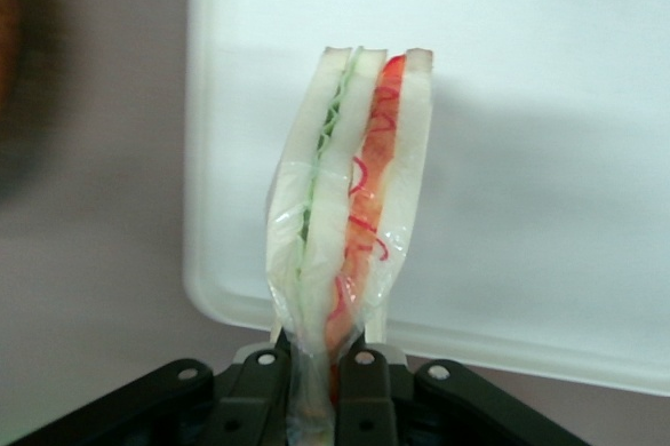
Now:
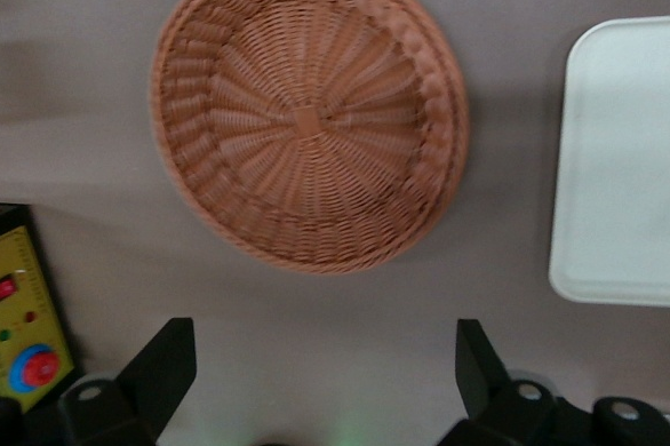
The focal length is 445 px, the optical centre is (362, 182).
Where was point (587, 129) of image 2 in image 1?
[233, 78]
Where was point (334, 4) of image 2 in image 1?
out of view
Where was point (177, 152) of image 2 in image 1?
out of view
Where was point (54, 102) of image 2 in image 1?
out of view
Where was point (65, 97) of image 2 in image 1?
out of view
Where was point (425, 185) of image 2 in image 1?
out of view
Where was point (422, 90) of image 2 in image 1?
out of view
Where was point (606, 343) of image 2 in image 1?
hidden
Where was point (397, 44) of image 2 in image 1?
out of view
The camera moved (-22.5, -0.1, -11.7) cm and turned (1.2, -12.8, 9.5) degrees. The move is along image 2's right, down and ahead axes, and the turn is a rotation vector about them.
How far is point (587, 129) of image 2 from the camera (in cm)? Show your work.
Same point in image 1: (233, 78)
Lens distortion: small
With the camera's turn undone = (233, 78) rotated by (-1.2, 12.8, -9.5) degrees = (322, 106)
Parallax in x = 322 - 587 = -265 px
Pixels from centre = 322 - 362 = -40 px
Depth = (focal length * move right - pixels from centre * move ahead) / parallax = (445 * (-22.5) - (-40) * (-11.7)) / (-265) = (-10012.5 - 468) / (-265) = -10480.5 / (-265) = 39.5 cm
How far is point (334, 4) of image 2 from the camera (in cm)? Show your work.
Same point in image 1: out of view, so can't triangulate
Estimated depth ≈ 38.7 cm
